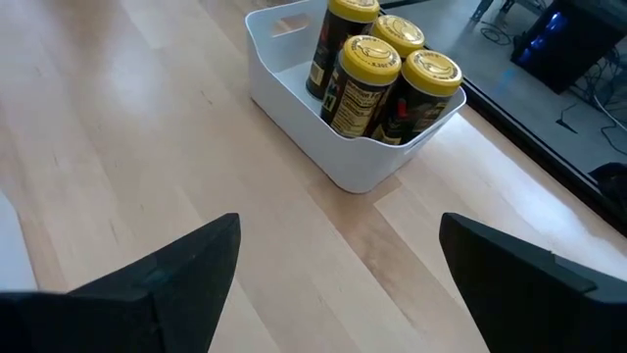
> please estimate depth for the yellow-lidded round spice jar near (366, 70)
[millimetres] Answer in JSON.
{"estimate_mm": 240}
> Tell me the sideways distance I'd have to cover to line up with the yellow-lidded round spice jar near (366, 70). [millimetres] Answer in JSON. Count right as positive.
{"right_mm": 30}
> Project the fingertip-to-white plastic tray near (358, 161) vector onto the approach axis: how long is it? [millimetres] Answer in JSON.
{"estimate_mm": 156}
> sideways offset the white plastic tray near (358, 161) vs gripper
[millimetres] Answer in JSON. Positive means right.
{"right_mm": 26}
